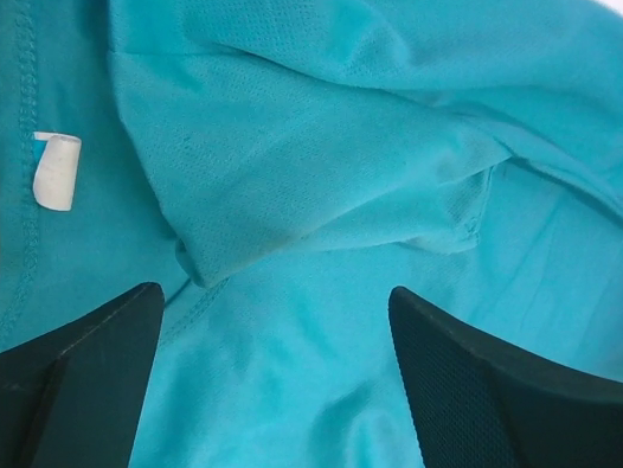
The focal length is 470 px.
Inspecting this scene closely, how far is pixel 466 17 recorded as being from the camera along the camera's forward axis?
18.1 cm

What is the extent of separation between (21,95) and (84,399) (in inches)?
3.89

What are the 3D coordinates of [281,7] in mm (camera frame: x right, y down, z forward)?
(-10, -71, 145)

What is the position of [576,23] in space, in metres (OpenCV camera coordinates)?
(0.109, -0.087, 0.200)

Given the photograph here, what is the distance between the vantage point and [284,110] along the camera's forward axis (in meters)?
0.164

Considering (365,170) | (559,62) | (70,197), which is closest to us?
(70,197)

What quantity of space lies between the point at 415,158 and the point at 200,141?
0.277 feet

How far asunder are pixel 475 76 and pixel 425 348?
122 mm

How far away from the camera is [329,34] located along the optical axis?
0.504 ft

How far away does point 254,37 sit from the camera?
0.147 meters

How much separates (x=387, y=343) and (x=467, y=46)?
0.149 m

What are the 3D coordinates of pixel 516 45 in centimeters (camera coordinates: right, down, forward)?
(8.1, -7.5, 19.0)

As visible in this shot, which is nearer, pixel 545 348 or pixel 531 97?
pixel 531 97

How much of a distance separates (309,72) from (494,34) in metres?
0.080

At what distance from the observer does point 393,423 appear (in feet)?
0.885

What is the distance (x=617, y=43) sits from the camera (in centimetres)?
21.9

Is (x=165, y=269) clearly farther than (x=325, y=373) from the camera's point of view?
No

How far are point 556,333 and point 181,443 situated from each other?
0.255 metres

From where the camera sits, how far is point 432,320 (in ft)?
0.369

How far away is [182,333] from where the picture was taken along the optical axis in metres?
0.196

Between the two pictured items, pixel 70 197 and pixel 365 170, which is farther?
pixel 365 170

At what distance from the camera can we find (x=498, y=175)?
23.8 cm

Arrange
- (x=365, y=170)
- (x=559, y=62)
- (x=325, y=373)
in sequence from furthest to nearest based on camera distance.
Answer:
(x=325, y=373) > (x=559, y=62) > (x=365, y=170)
